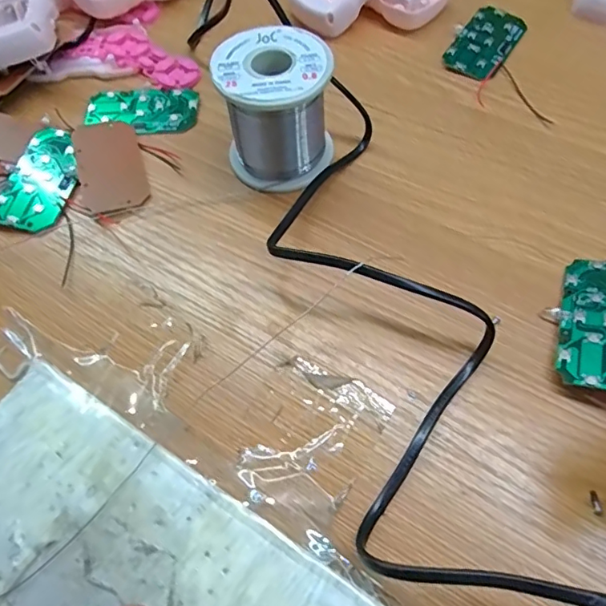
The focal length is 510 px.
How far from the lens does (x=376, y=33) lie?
1.227ft

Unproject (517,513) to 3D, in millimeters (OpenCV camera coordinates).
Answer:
(88, 86, 210)

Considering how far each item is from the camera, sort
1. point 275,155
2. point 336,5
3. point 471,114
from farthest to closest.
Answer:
point 336,5
point 471,114
point 275,155

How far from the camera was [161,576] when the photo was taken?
20.0 centimetres

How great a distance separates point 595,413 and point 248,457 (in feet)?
0.509

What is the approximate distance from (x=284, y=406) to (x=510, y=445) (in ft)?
0.329

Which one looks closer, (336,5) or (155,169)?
(155,169)

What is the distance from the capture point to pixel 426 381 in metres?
0.240

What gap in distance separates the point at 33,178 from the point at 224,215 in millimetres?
120

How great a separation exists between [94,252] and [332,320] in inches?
5.57

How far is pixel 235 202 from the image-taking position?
300 millimetres

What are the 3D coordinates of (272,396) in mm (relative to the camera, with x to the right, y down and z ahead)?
(-14, 43, 240)

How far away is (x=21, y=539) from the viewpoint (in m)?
0.209

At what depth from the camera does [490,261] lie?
0.272m

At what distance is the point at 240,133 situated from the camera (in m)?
0.292

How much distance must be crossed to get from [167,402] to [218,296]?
60 millimetres

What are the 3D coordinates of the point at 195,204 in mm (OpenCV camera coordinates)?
(-63, -58, 302)

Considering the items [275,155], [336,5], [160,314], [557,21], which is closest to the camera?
[160,314]

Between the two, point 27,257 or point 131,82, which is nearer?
point 27,257

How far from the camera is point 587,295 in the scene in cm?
25.1

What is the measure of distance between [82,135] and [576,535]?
1.122 ft

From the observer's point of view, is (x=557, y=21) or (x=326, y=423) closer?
(x=326, y=423)

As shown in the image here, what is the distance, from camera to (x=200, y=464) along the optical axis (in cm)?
22.2
